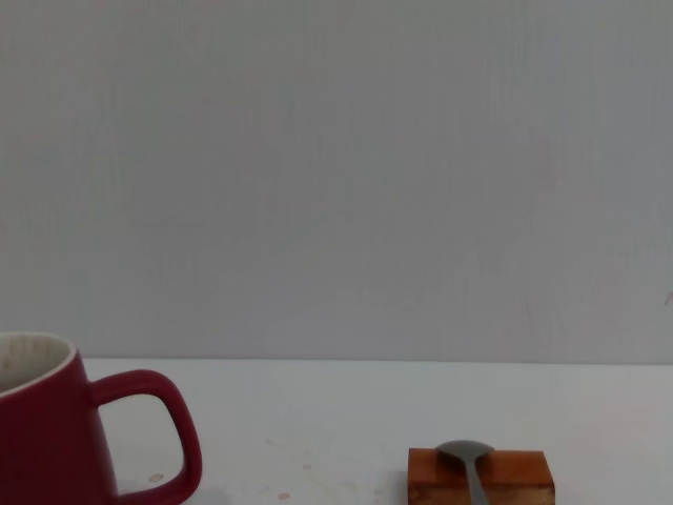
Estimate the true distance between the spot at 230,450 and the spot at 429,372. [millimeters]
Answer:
151
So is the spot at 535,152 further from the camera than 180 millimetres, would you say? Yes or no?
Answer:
yes
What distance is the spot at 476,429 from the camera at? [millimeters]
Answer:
347
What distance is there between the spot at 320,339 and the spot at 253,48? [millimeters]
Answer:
199
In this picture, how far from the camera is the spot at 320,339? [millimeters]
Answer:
451
